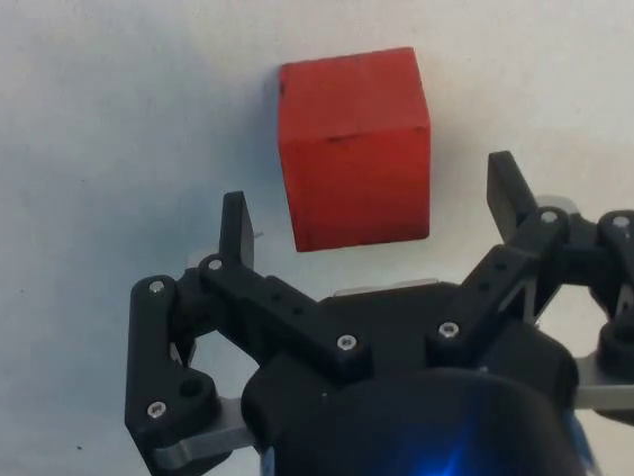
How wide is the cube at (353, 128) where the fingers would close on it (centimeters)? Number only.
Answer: 4.8
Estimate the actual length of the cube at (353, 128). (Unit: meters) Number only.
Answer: 0.068
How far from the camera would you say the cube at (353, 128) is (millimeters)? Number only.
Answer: 220
